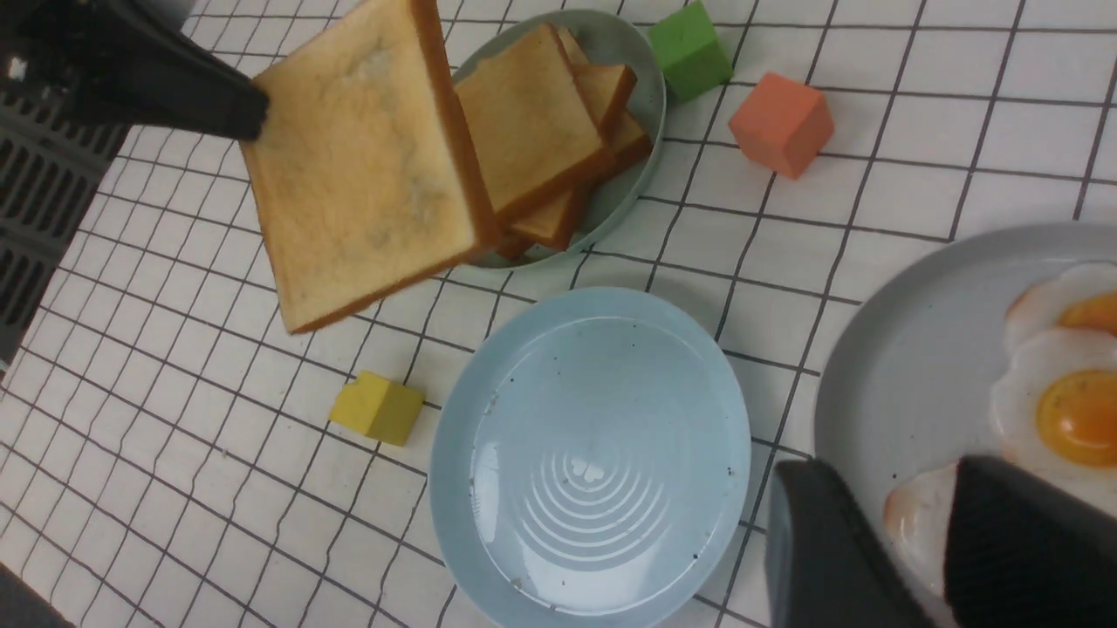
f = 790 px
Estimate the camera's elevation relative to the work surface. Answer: 38.2 centimetres
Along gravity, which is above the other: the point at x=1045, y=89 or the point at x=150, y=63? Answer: the point at x=150, y=63
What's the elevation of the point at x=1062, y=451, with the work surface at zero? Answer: 1.7 centimetres
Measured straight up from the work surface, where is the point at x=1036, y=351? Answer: 1.6 centimetres
